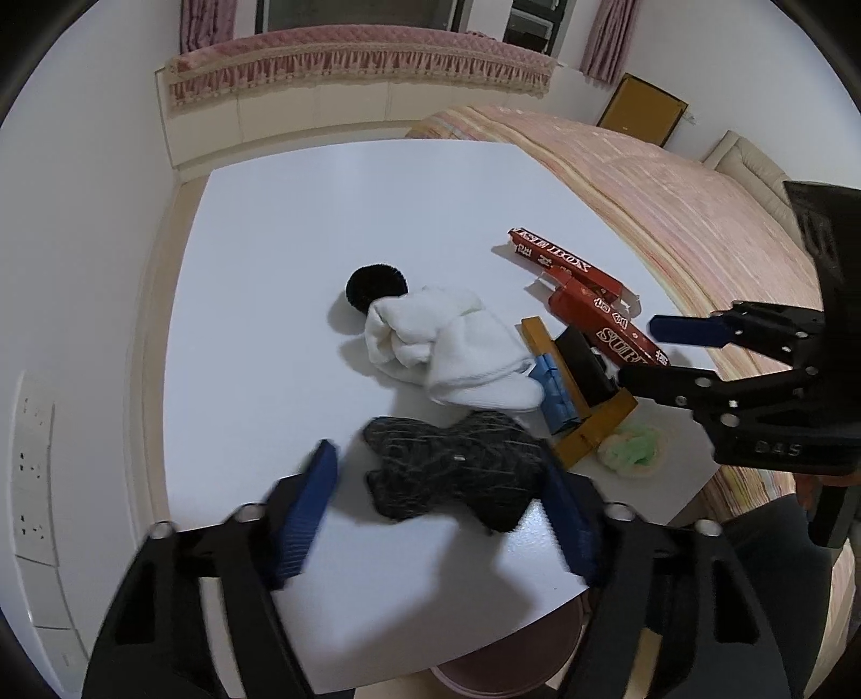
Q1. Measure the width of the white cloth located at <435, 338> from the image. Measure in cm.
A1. 7.0

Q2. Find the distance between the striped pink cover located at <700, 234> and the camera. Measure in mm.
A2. 519

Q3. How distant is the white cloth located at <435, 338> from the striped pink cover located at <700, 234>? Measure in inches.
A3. 30.2

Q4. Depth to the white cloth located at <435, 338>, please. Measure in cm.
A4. 12.6

